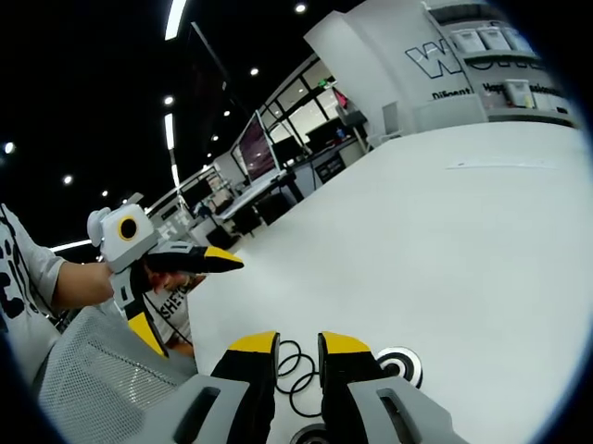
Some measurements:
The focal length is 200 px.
Depth-wise, the spot at column 155, row 213 or the spot at column 222, row 119: which comes first?
The spot at column 222, row 119, I think.
How much distance lies between the spot at column 152, row 287 and the spot at column 222, row 119, point to point?
Best guess: 4.334 m.
depth of the spot at column 152, row 287
Roughly 0.231 m.
Compute the depth of the spot at column 348, row 228 in camera coordinates.
0.337 m from the camera.
Measure the spot at column 155, row 213 to the spot at column 218, row 111, straight line.
I'd say 3.101 m.
